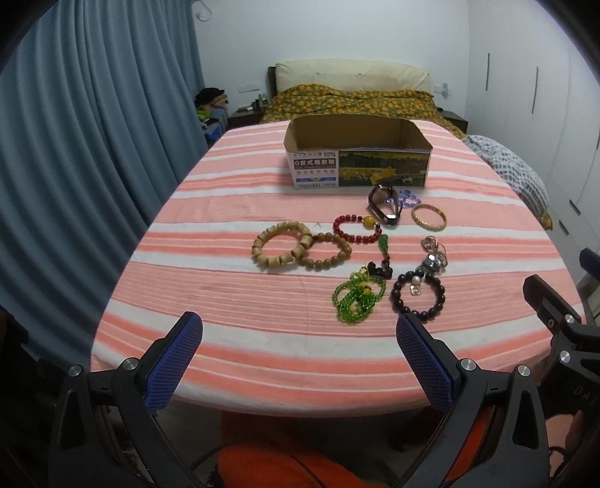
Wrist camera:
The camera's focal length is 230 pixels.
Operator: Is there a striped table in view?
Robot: yes
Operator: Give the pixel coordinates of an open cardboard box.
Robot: column 358, row 158
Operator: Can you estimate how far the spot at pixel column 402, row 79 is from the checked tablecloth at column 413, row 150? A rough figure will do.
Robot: I don't see the checked tablecloth anywhere in the frame.
